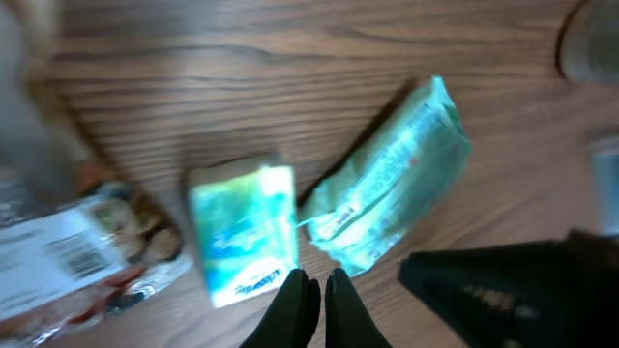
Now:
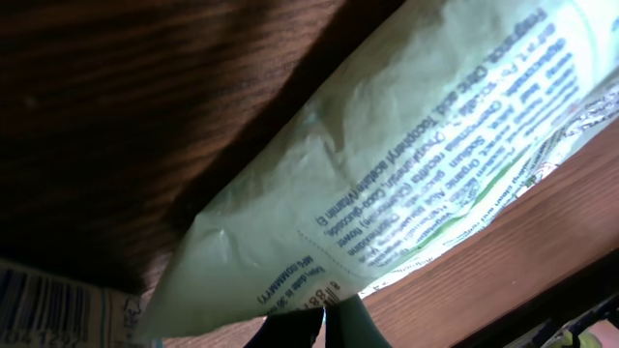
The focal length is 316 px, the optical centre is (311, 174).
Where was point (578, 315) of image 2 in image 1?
out of view
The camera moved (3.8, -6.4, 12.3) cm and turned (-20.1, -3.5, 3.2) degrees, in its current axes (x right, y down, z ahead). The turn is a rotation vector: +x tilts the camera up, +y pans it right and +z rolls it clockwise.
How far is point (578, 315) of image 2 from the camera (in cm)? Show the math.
Match in image 1: out of view, so can't triangulate
Depth ≈ 28.5 cm
